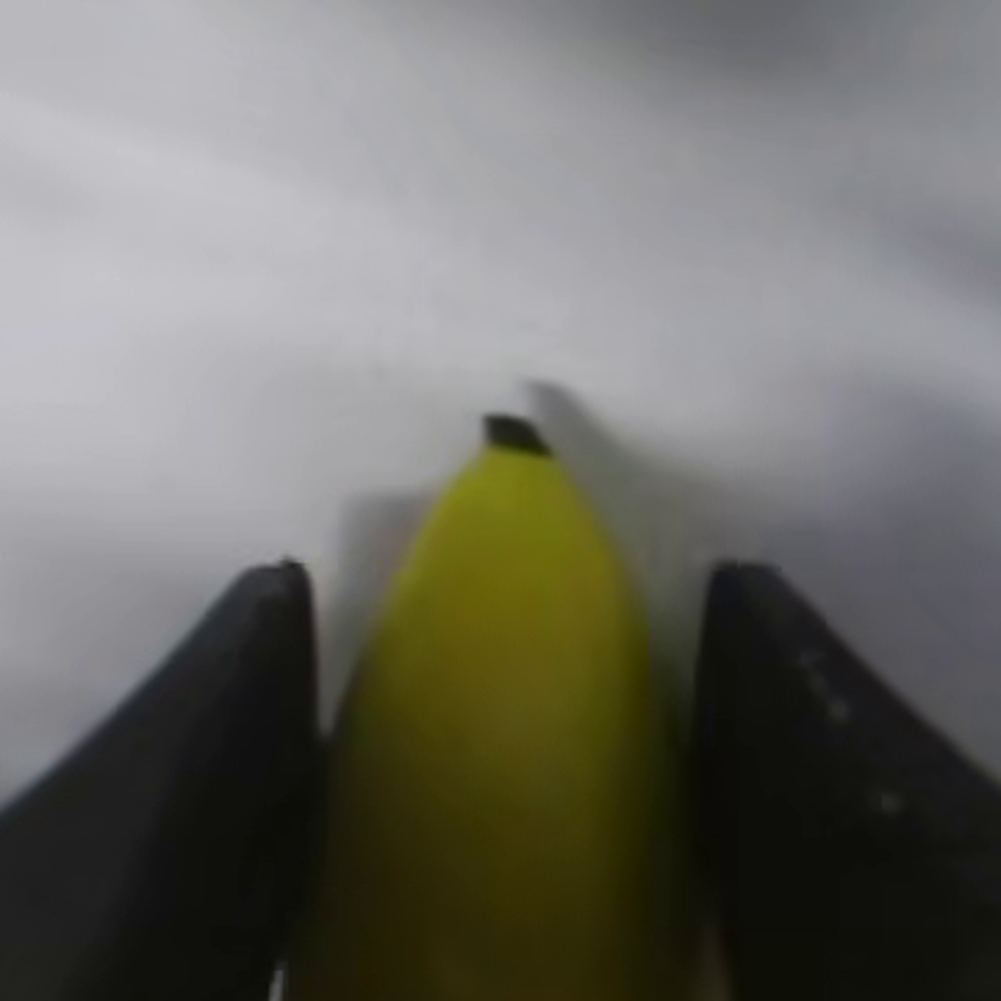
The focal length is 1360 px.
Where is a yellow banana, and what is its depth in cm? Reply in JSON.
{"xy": [506, 874], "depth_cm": 9.6}
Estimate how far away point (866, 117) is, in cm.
11.8
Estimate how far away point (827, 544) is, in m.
0.12
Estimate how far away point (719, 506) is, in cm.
12.2
